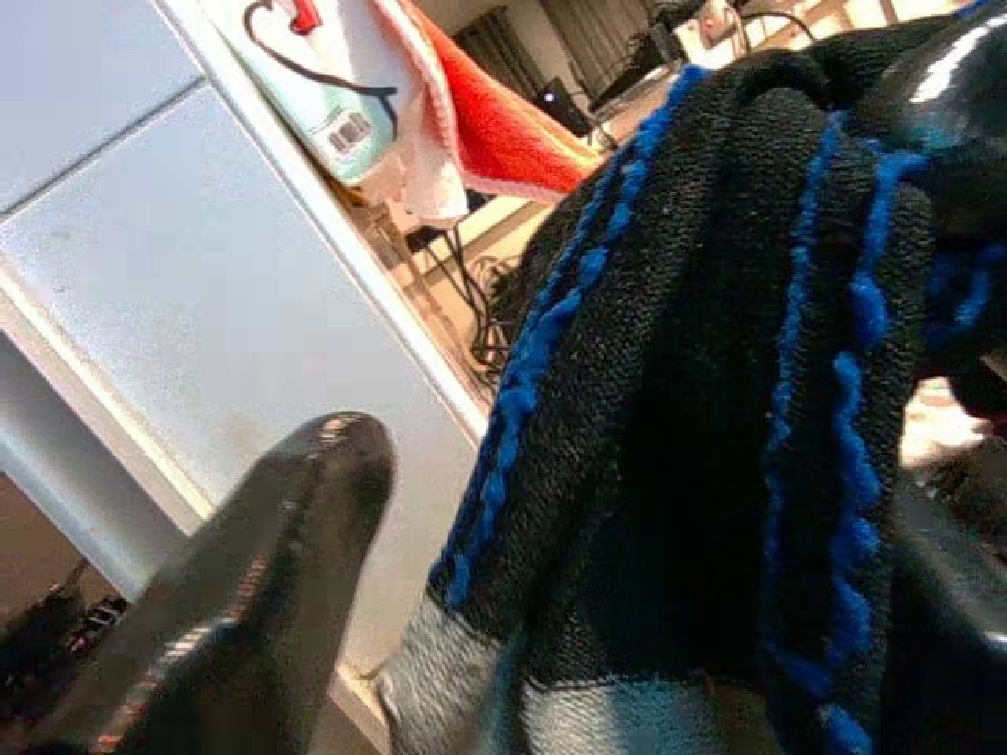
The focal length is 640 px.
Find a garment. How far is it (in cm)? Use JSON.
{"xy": [666, 559], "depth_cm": 7.5}
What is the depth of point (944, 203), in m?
0.068
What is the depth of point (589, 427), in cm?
6.2
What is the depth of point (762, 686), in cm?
6.8
